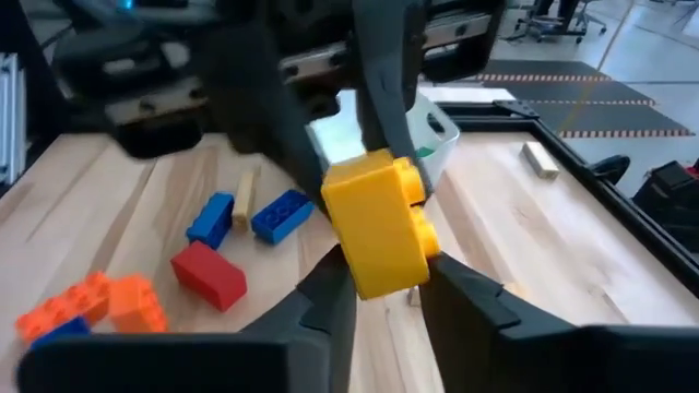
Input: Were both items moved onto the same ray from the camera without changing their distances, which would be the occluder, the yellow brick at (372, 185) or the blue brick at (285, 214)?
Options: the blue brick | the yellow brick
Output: the yellow brick
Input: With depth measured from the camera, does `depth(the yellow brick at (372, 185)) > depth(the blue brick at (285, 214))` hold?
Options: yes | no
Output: no
